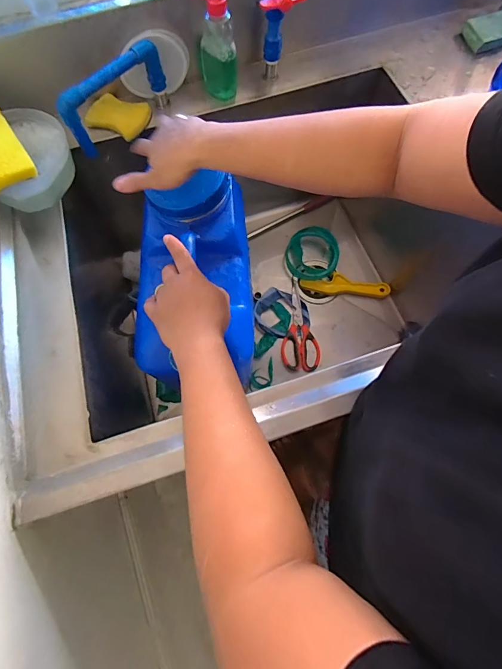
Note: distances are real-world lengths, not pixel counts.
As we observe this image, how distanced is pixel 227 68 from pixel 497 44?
48.9cm

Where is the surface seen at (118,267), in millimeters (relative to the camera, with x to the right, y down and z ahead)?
(-332, -175, 855)

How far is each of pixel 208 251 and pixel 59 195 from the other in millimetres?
255

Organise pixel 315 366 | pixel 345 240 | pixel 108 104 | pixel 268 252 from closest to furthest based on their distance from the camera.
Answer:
pixel 108 104 < pixel 315 366 < pixel 268 252 < pixel 345 240

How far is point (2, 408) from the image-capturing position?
16.61 inches

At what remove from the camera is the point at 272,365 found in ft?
2.735

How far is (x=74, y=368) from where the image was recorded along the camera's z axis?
0.450 m

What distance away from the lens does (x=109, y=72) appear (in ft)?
1.411

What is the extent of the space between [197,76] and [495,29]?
0.540 m

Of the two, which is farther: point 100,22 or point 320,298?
point 320,298

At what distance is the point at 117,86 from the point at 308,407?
59.2 centimetres

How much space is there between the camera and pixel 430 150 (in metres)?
0.279

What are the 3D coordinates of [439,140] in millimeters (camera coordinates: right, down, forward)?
(147, -156, 274)

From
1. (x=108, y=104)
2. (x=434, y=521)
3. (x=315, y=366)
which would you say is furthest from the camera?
(x=315, y=366)

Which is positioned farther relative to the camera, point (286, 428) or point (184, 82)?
point (184, 82)

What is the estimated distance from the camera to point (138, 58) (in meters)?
0.452

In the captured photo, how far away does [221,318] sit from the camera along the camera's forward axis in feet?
1.295

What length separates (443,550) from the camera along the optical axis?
0.599 feet

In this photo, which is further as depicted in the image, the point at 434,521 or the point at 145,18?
the point at 145,18

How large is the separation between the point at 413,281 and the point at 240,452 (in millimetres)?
715

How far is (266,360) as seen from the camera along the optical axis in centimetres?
84.0

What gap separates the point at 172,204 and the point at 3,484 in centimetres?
37.1

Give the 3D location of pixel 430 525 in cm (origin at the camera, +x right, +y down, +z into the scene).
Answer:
(7.8, 8.0, 19.3)
